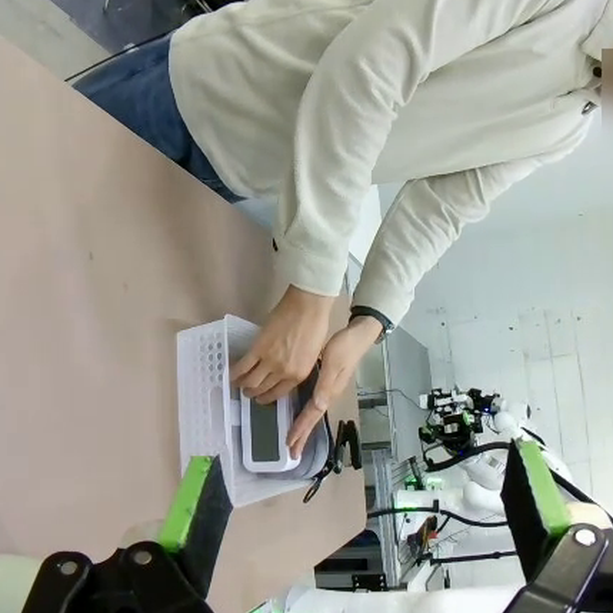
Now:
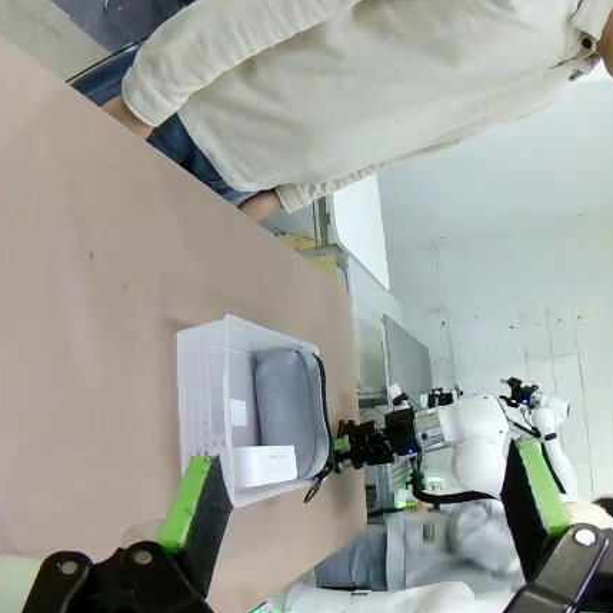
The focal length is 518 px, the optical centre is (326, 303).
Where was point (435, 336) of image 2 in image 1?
[434, 337]
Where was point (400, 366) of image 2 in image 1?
[400, 367]
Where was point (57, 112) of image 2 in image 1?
[58, 112]
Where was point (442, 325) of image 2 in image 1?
[441, 325]
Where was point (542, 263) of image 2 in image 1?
[541, 264]
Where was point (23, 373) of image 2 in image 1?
[23, 373]
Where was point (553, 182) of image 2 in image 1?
[553, 182]
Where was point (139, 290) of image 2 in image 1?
[139, 291]
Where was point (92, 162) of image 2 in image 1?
[92, 162]
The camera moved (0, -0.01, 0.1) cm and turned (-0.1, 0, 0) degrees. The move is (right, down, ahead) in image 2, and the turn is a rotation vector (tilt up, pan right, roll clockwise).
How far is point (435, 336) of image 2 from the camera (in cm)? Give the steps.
Same point in image 1: (434, 337)
Lens distortion: small
With the camera's turn undone = (434, 337) rotated by (0.1, 0, 0) degrees = (434, 336)
Shift in x = 434 - 435 = -1 px, too small to triangulate
Depth by eye ≈ 354.4 cm
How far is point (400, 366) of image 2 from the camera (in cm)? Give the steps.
Same point in image 1: (400, 367)
Lens distortion: small
With the camera's turn undone = (400, 367) rotated by (0.1, 0, 0) degrees = (400, 366)
Shift in x = 400 - 400 = 0 px, too small to triangulate
Depth by eye ≈ 219.5 cm
